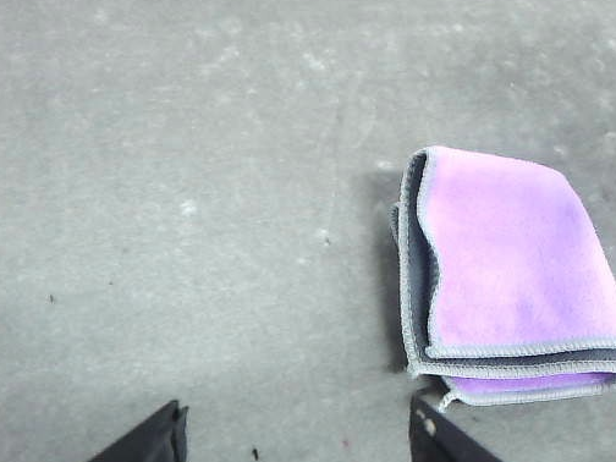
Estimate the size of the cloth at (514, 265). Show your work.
True span ≈ 13.1 cm
Endpoints: (504, 158), (527, 400)
Apparent span = √((527 − 504)² + (400 − 158)²) = 243 px
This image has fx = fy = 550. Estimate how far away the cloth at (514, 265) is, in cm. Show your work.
Distance from the camera = focal length × true span / apparent span = 550 × 13.1 / 243 = 29.7 cm
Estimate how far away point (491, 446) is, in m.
0.279
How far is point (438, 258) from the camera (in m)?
0.288
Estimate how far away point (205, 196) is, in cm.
31.7
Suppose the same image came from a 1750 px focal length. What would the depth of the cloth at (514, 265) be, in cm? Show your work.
Distance from the camera = focal length × true span / apparent span = 1750 × 13.1 / 243 = 94.3 cm
